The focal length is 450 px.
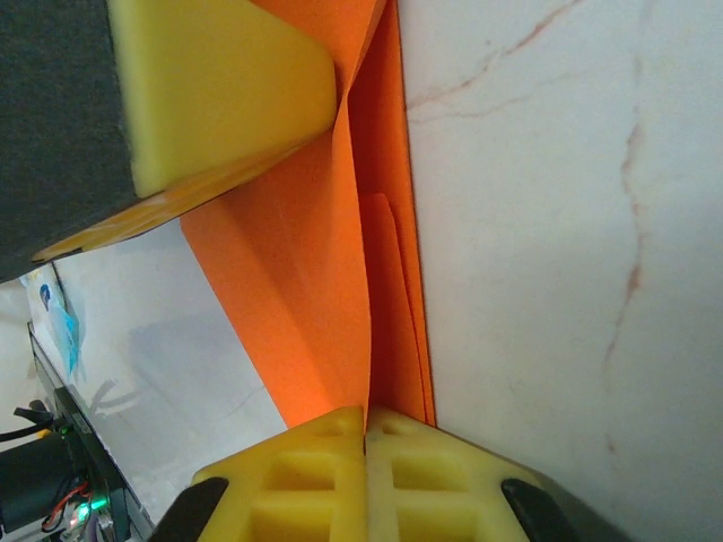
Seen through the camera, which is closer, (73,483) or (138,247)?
(138,247)

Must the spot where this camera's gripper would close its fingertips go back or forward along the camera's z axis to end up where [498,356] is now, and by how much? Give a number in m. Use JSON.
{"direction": "back", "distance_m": 0.024}

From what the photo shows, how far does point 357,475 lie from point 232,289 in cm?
8.1

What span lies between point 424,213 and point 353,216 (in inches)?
0.57

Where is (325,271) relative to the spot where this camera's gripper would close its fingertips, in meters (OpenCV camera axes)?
(-0.009, -0.034, 0.002)

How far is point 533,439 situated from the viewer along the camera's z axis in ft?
0.22

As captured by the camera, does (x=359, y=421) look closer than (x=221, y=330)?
Yes

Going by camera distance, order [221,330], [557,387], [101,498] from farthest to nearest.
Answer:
[101,498] → [221,330] → [557,387]

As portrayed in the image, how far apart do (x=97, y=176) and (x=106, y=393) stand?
0.966 ft

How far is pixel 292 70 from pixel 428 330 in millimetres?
51

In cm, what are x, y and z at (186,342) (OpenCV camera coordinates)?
(-6.6, 2.8, 17.1)

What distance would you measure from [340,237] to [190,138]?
0.113 feet

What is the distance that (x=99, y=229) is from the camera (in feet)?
0.24

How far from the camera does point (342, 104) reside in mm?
80

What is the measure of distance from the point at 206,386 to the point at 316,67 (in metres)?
0.13

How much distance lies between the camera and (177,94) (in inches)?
2.45

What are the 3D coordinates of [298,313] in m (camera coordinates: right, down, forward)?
(-0.015, 0.010, 0.109)

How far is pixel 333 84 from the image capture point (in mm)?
80

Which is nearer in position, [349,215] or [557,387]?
[557,387]

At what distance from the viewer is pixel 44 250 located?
0.07 meters

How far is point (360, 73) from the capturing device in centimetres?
7.9

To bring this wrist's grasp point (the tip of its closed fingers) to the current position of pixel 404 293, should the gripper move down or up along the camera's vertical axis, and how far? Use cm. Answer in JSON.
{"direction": "up", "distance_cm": 3.0}

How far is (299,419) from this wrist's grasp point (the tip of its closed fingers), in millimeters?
28

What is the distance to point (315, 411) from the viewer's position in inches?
4.31

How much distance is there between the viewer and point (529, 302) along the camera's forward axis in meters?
0.07

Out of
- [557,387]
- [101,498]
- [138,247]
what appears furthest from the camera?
[101,498]

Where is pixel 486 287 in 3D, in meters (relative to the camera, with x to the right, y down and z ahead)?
(0.020, 0.003, 0.070)
